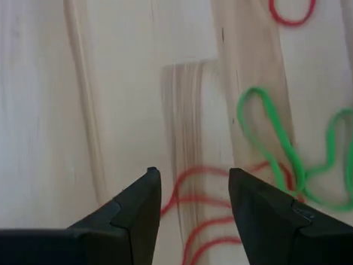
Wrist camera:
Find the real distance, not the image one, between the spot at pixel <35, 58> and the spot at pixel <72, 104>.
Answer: 1.7 in
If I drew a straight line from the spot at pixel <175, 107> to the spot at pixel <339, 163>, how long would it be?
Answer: 4.7 in
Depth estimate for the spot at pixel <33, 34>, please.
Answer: 6.9 in
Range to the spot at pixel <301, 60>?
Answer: 6.6 in
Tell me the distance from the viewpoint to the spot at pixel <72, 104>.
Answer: 6.8 in
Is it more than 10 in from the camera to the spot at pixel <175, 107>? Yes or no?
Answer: no
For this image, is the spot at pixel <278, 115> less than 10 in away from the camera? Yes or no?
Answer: yes
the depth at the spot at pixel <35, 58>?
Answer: 6.9 in
